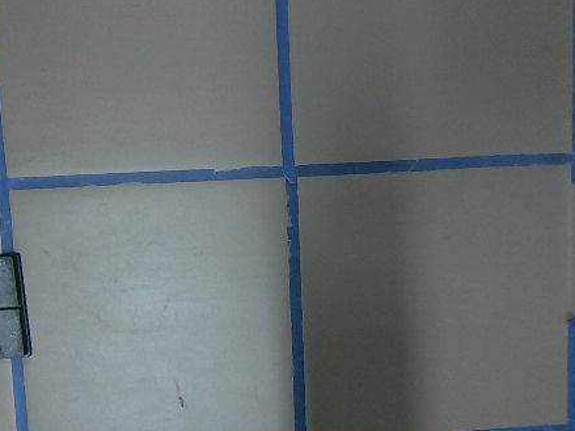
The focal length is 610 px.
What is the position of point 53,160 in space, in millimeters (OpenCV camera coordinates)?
(-194, -46, 497)

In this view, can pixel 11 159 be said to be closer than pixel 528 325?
Yes

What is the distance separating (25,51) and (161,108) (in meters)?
0.118

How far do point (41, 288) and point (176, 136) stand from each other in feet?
0.564

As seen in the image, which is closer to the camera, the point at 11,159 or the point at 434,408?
the point at 11,159

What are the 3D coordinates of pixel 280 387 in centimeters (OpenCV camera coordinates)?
(-0.6, 14.9, 52.3)

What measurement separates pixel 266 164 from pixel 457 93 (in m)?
0.169

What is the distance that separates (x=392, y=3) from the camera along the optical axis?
50.5 centimetres

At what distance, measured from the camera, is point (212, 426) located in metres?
0.522

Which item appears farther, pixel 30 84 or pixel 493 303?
pixel 493 303

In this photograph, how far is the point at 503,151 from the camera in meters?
0.520

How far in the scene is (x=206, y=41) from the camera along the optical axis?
49.8cm

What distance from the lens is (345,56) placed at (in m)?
0.506

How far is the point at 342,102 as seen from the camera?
50.9cm

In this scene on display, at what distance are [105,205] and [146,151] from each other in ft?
0.185

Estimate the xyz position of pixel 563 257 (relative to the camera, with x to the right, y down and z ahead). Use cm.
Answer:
(23.6, 3.6, 53.0)

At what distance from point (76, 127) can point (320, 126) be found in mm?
201

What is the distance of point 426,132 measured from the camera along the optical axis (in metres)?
0.515

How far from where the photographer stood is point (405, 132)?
20.23 inches

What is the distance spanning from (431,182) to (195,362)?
252 millimetres

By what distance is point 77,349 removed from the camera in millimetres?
510
